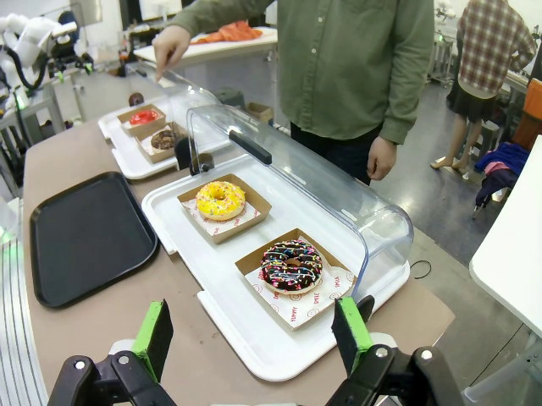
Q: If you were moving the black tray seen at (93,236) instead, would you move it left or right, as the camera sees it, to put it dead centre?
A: Right.
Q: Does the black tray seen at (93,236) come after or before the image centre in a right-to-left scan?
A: After.
